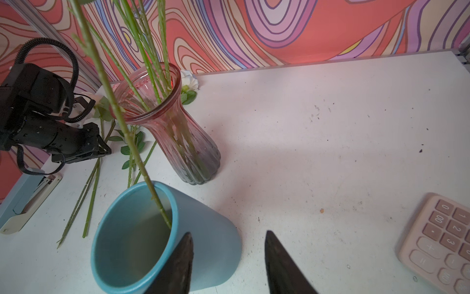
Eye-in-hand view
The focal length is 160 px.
Question: How much lateral travel brings the tool tip in line with the blue cup seen at (134,242)? No need to be exact.
Answer: 9 centimetres to the left

Question: Depth to the blue cup seen at (134,242), please. No need to be exact.
Answer: 16 centimetres

Question: As the gripper's camera sees it, which way, up or down, to aim at the blue cup seen at (134,242)?
Answer: Down

